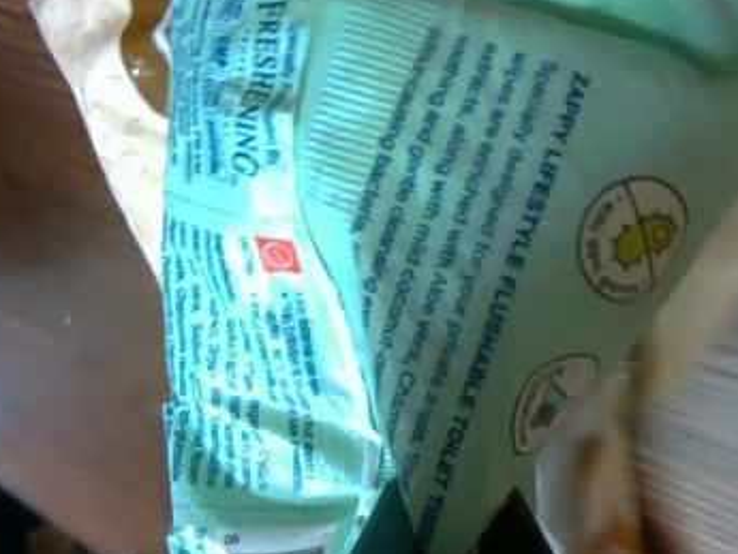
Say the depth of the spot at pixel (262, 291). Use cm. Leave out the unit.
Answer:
10
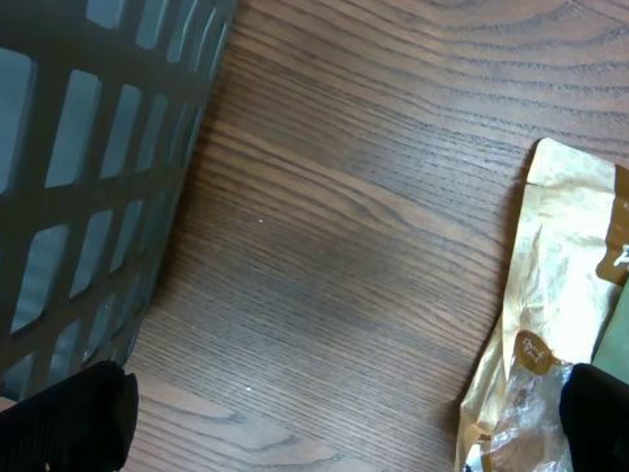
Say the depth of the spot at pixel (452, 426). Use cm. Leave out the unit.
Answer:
26
